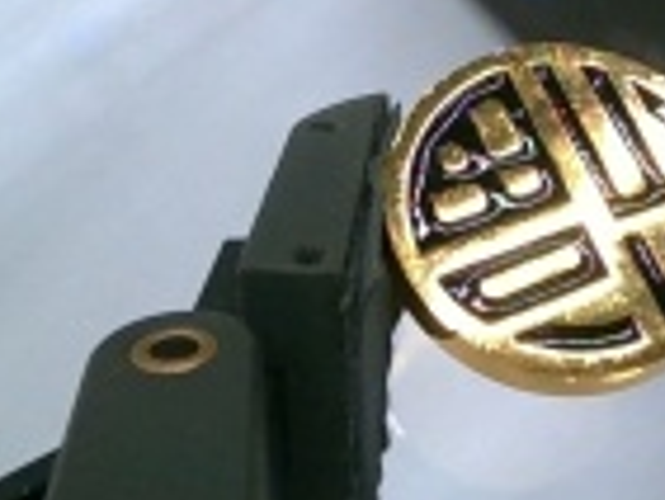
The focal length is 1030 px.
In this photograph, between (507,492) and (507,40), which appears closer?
(507,492)

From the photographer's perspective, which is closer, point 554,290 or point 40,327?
point 554,290

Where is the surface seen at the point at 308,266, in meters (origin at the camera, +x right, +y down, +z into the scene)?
(-0.001, 0.001, 0.077)

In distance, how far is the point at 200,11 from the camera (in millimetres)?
249

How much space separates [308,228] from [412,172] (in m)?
0.017

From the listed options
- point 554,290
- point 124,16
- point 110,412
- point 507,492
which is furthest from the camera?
point 124,16

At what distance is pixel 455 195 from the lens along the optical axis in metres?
0.094

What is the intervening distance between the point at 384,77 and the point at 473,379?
0.248 ft

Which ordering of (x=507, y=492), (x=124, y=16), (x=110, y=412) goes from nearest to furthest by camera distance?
(x=110, y=412) → (x=507, y=492) → (x=124, y=16)

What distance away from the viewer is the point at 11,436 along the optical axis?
21.1 centimetres

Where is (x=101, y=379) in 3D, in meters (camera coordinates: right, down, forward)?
(-0.015, 0.008, 0.072)

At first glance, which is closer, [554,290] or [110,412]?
[110,412]

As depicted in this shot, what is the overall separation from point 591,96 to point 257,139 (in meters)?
0.145

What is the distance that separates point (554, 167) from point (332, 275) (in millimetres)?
29

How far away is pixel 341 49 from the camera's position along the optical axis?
0.807 feet

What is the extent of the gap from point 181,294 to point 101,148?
1.55 inches

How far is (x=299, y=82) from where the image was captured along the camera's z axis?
0.242 m

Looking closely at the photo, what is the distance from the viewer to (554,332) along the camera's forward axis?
0.088 meters

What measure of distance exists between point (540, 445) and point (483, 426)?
0.040 feet

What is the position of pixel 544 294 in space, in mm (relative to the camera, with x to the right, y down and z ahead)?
(19, 4, 89)

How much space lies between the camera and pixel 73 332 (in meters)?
0.219

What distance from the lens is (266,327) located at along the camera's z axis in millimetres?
78

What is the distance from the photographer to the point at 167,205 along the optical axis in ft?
0.753
